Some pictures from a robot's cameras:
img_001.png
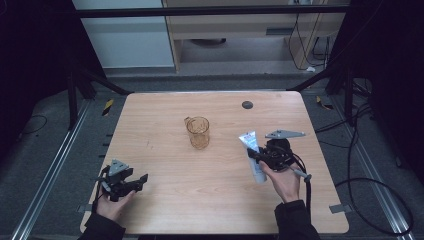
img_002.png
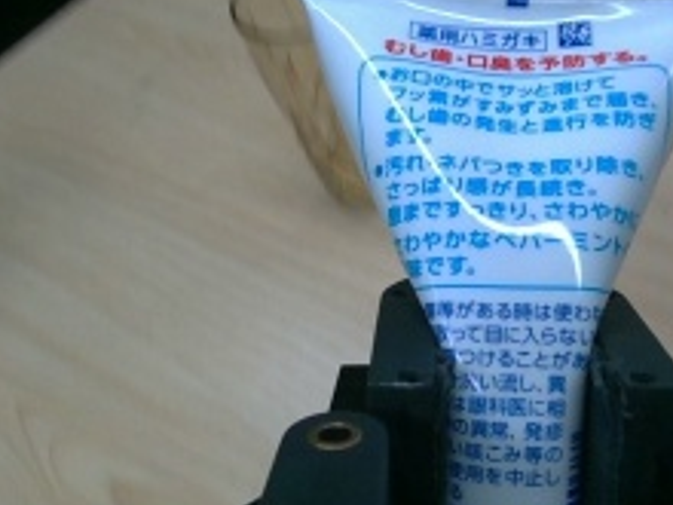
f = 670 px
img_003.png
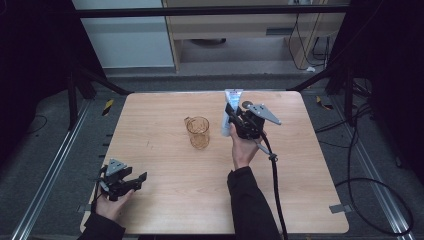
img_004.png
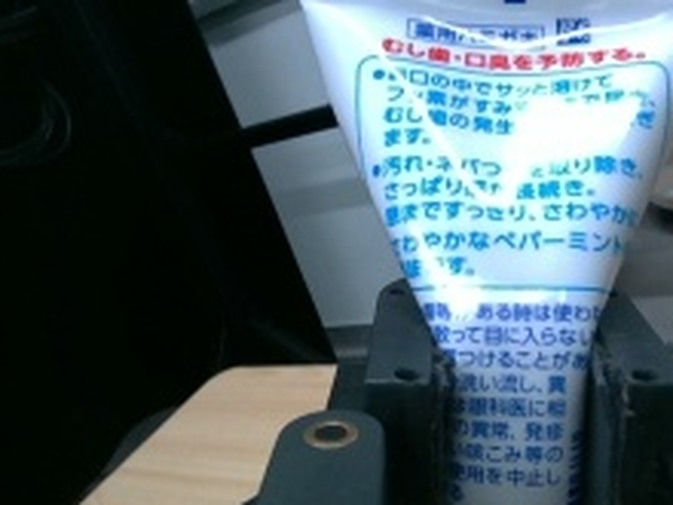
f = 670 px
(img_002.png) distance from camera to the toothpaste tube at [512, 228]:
8.7cm
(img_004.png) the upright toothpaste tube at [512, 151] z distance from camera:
8.8cm
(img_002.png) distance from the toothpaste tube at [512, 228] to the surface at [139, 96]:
40.5cm
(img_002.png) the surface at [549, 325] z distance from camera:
8.4cm
